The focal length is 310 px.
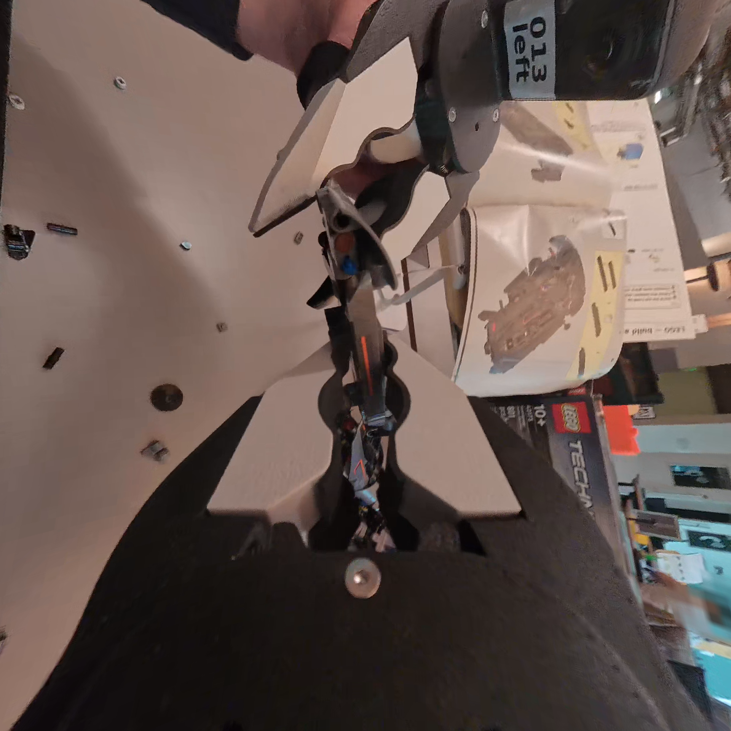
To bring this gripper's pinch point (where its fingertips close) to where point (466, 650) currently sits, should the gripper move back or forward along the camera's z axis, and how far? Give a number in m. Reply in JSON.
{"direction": "back", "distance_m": 0.110}

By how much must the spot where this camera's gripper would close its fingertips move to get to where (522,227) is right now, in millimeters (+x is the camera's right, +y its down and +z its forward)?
(183, -146, 205)

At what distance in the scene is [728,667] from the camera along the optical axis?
9.051 ft

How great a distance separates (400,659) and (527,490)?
4.2 cm

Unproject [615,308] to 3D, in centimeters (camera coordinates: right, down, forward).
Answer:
(30.1, -6.8, 36.8)

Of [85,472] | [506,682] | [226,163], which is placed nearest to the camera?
[506,682]

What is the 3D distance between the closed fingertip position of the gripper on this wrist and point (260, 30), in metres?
0.20

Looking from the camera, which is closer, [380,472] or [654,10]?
[654,10]

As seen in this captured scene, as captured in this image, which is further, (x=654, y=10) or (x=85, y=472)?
(x=85, y=472)

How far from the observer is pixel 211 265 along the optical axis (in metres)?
0.32

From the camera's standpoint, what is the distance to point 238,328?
0.33 meters

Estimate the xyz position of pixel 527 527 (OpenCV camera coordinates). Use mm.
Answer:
(32, 32, 60)

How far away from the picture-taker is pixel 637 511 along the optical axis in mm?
3154

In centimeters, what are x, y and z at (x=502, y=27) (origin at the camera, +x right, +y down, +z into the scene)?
(6.7, -16.4, 14.9)

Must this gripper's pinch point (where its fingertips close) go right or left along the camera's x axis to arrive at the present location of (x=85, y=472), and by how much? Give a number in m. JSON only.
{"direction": "left", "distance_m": 0.206}

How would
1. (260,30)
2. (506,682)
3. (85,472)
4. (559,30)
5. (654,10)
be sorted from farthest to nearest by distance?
(85,472), (260,30), (559,30), (654,10), (506,682)

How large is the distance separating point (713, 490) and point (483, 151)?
25.161ft

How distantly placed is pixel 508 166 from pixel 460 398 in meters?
0.38

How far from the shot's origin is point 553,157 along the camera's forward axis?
364 mm

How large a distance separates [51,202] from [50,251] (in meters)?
0.04

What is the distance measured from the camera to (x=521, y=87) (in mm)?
160

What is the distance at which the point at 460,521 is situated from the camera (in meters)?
0.06

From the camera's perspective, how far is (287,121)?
1.416 feet

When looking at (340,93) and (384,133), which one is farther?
(384,133)

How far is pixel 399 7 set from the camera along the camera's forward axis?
0.12m

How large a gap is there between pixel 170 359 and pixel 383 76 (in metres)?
0.26

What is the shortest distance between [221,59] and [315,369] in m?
0.47
